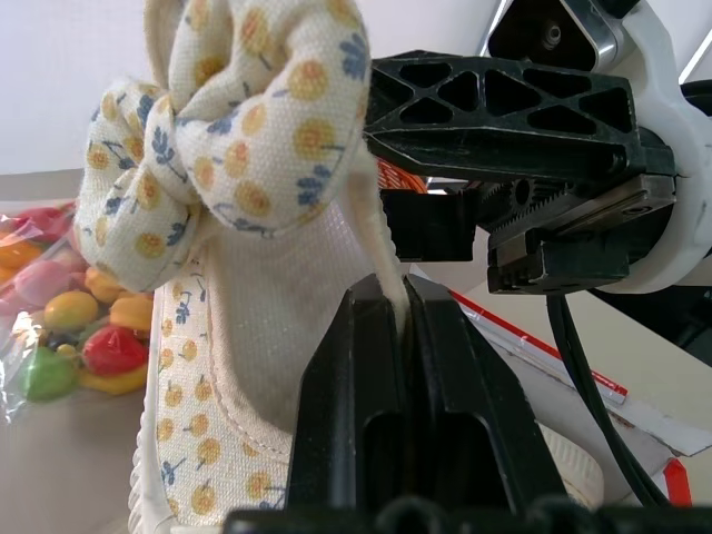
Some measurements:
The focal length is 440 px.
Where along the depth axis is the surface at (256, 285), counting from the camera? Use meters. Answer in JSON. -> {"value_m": 0.114}
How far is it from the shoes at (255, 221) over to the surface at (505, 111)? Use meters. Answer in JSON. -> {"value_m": 0.062}
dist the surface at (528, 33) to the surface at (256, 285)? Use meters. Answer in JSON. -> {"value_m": 0.113}
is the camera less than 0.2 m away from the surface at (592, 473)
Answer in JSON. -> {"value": false}
